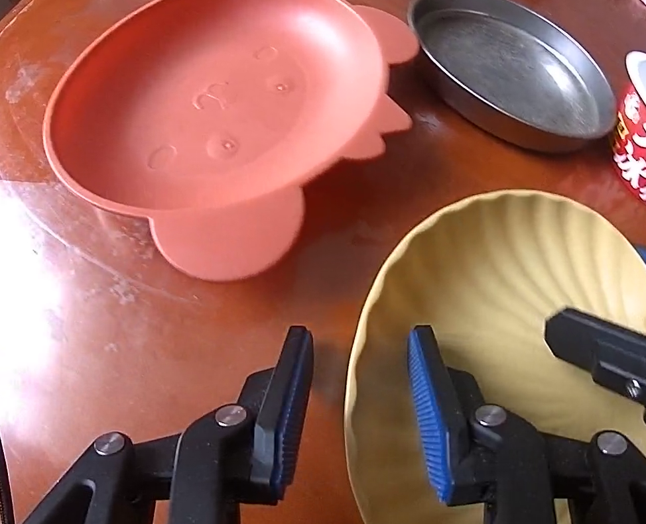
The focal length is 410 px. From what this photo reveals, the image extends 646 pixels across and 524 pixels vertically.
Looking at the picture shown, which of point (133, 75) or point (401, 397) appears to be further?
point (133, 75)

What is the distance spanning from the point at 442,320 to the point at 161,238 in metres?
0.09

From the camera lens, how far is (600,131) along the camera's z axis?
0.17 metres

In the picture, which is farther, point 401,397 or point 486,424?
point 401,397

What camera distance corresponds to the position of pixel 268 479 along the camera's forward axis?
6.9 cm

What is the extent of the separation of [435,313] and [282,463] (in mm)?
78

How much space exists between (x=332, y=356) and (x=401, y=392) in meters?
0.03

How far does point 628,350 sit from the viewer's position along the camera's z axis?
88 millimetres

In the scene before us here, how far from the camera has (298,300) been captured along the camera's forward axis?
0.14 metres

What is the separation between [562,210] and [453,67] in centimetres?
11.0

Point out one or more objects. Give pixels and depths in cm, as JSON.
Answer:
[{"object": "round metal pan", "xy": [513, 75], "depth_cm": 20.9}, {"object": "yellow shell-shaped plate", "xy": [500, 287], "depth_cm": 14.0}, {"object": "salmon animal-shaped plate", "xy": [215, 102], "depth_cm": 16.8}, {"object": "round brown table", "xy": [115, 314], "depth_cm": 13.0}]

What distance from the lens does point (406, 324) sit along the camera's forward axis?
0.12 meters

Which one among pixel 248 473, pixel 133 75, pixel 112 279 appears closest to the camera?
pixel 248 473

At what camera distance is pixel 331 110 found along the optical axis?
16.4 centimetres

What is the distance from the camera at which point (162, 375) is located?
0.12 meters

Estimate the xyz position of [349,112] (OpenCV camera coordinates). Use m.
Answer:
(0.010, -0.059, 0.152)

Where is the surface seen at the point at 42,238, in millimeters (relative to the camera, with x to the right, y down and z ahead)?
(-115, -7, 137)

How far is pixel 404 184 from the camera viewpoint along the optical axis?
0.17 meters
